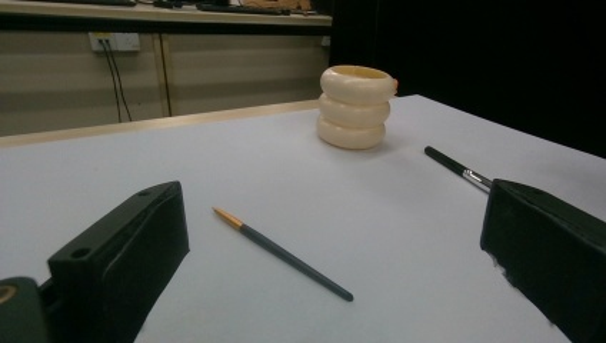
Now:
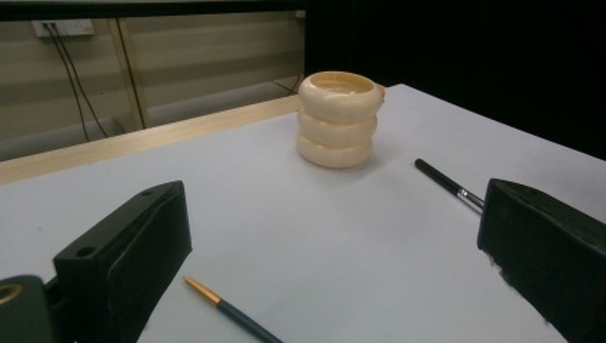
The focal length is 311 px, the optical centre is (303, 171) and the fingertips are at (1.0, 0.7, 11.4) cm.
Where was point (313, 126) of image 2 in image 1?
[333, 109]
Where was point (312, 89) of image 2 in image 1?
[333, 75]
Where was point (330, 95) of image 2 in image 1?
[349, 79]
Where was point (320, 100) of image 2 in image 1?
[340, 84]
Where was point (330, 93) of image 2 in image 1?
[349, 78]
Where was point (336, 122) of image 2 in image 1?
[353, 104]
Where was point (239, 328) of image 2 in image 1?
[258, 246]
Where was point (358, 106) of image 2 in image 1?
[373, 90]
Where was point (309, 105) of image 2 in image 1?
[330, 89]
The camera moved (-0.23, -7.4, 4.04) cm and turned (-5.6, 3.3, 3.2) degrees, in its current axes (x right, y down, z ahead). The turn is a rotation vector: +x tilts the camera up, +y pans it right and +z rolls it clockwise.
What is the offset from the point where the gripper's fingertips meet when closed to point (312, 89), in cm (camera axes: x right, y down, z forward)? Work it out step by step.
Match in image 1: (333, 75)
Lens distortion: small
Corrected for the turn = (333, 75) rotated by (5.6, -3.3, -3.2) degrees = (309, 40)
Parallax in y = 40 - 89 = -49 px
Pixels from centre = 40 - 171 = -131 px
Depth = (focal length × move down - pixels from centre × move ahead) / parallax = (311 × (-7.4) - (-131) × 4.04) / (-49) = (-2301.4 - (-529.24)) / (-49) = -1772.16 / (-49) = 36.2 cm
Right of the camera = (x - centre x) × depth / focal length = (312 - 303) × 36.2 / 311 = 1.0 cm
Down from the camera = (y - centre y) × depth / focal length = (89 - 171) × 36.2 / 311 = -9.5 cm
Offset = (right, down, depth) - fingertips = (1.0, -9.5, 36.2) - (1.0, 0.7, 11.4) = (0.0, -10.2, 24.8) cm
Between the fingers? no
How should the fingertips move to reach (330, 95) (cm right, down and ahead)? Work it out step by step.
Match in image 1: (349, 79)
Lens distortion: small
Corrected for the turn = (349, 79) rotated by (5.6, -3.3, -3.2) degrees = (326, 44)
Parallax in y = 44 - 95 = -51 px
Pixels from centre = 44 - 171 = -127 px
Depth = (focal length × move down - pixels from centre × move ahead) / parallax = (311 × (-7.4) - (-127) × 4.04) / (-51) = (-2301.4 - (-513.08)) / (-51) = -1788.32 / (-51) = 35.1 cm
Right of the camera = (x - centre x) × depth / focal length = (330 - 303) × 35.1 / 311 = 3.0 cm
Down from the camera = (y - centre y) × depth / focal length = (95 - 171) × 35.1 / 311 = -8.6 cm
Offset = (right, down, depth) - fingertips = (3.0, -8.6, 35.1) - (1.0, 0.7, 11.4) = (2.0, -9.3, 23.7) cm
Between the fingers? no
